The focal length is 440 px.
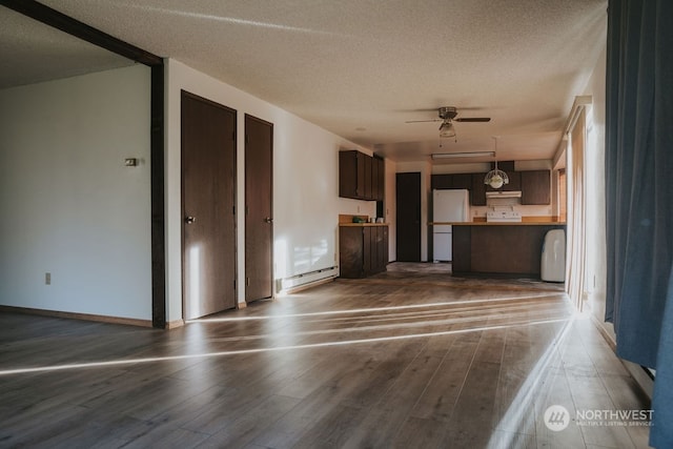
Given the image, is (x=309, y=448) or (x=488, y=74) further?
(x=488, y=74)

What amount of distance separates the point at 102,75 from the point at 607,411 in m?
4.73

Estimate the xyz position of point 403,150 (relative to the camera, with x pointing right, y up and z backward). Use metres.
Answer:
(1.35, 1.49, -8.89)

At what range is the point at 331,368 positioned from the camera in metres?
2.75

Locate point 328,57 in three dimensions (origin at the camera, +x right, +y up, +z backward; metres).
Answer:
(-0.07, 1.45, -3.81)

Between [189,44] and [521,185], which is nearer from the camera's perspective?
[189,44]

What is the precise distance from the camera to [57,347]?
129 inches

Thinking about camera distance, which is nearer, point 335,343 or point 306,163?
point 335,343

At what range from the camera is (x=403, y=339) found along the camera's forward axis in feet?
11.3

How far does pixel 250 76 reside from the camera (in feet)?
14.2

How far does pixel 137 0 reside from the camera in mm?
2863

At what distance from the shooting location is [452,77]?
14.3ft

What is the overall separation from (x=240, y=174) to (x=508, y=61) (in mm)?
2894

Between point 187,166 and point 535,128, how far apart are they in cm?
534

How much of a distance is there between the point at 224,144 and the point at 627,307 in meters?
3.82

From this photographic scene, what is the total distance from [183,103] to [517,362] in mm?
3479

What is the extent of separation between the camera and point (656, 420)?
3.80 ft

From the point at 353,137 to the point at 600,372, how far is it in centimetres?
551

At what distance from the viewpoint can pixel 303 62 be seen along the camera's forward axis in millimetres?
3941

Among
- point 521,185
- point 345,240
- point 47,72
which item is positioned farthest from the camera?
point 521,185

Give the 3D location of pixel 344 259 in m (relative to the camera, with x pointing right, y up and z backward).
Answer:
(0.13, -0.57, -7.26)

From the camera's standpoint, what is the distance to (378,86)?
15.3ft

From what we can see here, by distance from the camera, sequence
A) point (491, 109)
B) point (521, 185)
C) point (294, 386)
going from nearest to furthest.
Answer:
point (294, 386) < point (491, 109) < point (521, 185)
